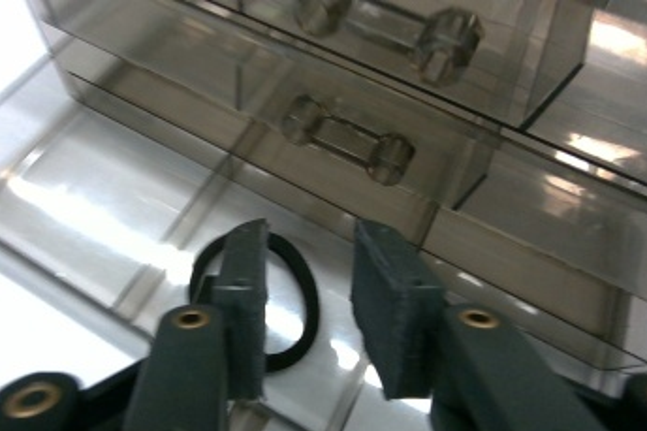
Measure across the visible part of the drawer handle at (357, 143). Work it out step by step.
Real span ≈ 3.4 cm
Opposite edges: (289, 112), (407, 166)
Span in the image = sqrt((407 - 289)^2 + (166 - 112)^2) = 130 px
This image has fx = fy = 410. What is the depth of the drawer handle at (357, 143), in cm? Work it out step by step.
Distance = focal length * real span / span in the image = 410 * 3.4 / 130 = 10.7 cm
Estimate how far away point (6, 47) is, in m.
0.188
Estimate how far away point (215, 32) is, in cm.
10.9
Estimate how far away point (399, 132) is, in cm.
10.5
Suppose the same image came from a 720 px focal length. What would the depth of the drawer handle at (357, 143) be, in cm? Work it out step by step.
Distance = focal length * real span / span in the image = 720 * 3.4 / 130 = 18.8 cm
